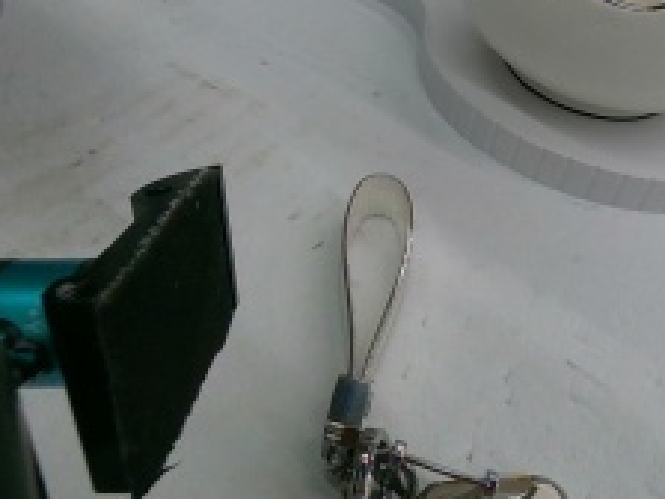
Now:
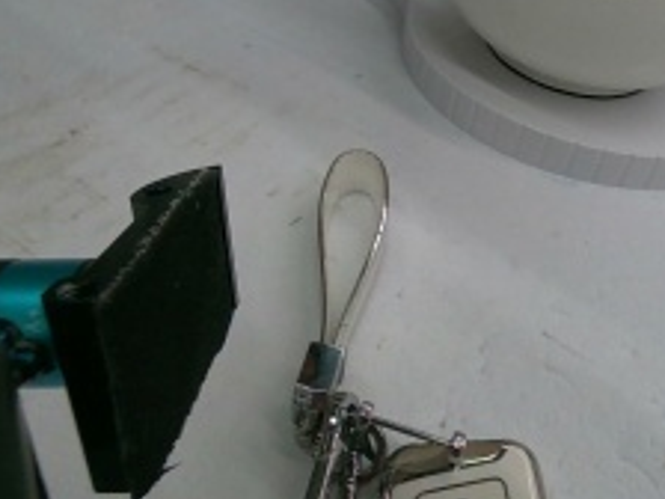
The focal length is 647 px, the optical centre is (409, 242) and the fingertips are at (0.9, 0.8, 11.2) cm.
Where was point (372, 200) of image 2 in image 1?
[394, 224]
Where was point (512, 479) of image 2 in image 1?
out of view
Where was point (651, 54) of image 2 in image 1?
out of view
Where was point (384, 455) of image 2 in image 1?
[414, 493]
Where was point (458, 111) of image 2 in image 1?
[478, 132]
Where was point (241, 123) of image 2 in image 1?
[261, 143]
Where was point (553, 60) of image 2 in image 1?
[572, 81]
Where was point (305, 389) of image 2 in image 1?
[335, 425]
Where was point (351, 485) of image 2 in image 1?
out of view
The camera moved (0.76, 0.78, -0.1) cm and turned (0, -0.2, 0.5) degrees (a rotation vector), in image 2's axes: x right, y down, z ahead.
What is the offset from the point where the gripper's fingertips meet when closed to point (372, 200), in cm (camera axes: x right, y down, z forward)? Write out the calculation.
Match in image 1: (394, 224)
Lens distortion: small
With the camera's turn undone = (394, 224) rotated by (0, 0.2, -0.5) degrees = (396, 224)
Disparity in x = 396 - 372 = 24 px
Pixels from centre = 396 - 409 = -13 px
Depth = (focal length * move right - pixels from centre * move ahead) / disparity = (647 * 0.76 - (-13) * (-0.1)) / 24 = (491.72 - 1.3) / 24 = 490.42 / 24 = 20.4 cm
Right of the camera = (x - centre x) * depth / focal length = (372 - 409) * 20.4 / 647 = -1.2 cm
Down from the camera = (y - centre y) * depth / focal length = (200 - 242) * 20.4 / 647 = -1.3 cm
From the fingertips = (right, down, depth) - fingertips = (-1.2, -1.3, 20.4) - (0.9, 0.8, 11.2) = (-2.1, -2.1, 9.2) cm
If I closed now, would that point be between the fingertips? no
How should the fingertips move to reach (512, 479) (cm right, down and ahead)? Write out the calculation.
Match in image 1: out of view, so can't triangulate
Estimated depth ≈ 13.3 cm
Right of the camera = (x - centre x) * depth / focal length = (512 - 409) * 13.3 / 647 = 2.1 cm
Down from the camera = (y - centre y) * depth / focal length = (479 - 242) * 13.3 / 647 = 4.9 cm
From the fingertips = (right, down, depth) - fingertips = (2.1, 4.9, 13.3) - (0.9, 0.8, 11.2) = (1.2, 4.1, 2.1) cm
If I closed now, would that point be between the fingertips? no
